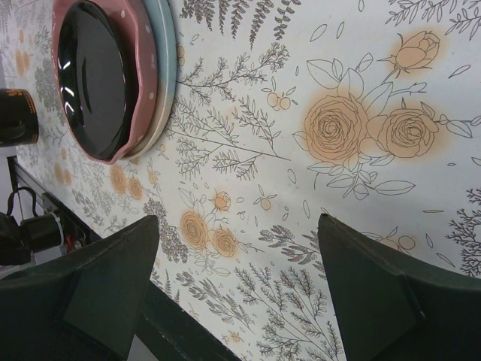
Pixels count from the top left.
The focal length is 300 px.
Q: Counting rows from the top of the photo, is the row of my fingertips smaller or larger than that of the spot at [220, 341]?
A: smaller
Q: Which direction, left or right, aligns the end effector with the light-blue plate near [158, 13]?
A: left
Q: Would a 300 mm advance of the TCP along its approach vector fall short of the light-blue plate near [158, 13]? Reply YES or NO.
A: NO
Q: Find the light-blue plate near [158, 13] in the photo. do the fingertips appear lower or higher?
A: lower
